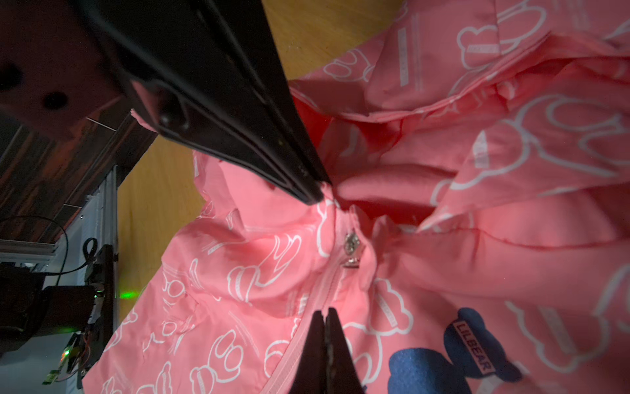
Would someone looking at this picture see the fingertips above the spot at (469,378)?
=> Yes.
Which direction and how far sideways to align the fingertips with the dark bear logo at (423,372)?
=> Right by 5.3 cm.
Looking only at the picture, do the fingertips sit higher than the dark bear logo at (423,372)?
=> Yes.
